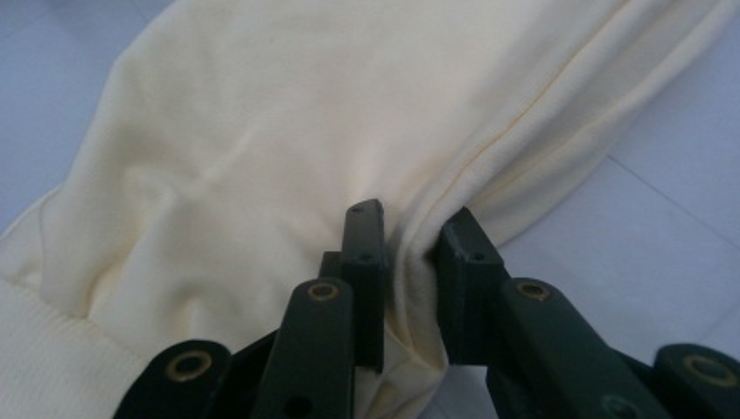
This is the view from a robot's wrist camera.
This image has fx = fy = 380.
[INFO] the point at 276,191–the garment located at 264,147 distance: 2.1 cm.
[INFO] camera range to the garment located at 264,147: 13.8 cm.
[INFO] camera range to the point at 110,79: 16.2 cm.
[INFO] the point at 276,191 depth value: 12.7 cm.
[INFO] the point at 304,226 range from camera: 11.7 cm.
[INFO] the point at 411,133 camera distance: 12.0 cm.
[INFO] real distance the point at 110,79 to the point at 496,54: 15.8 cm.
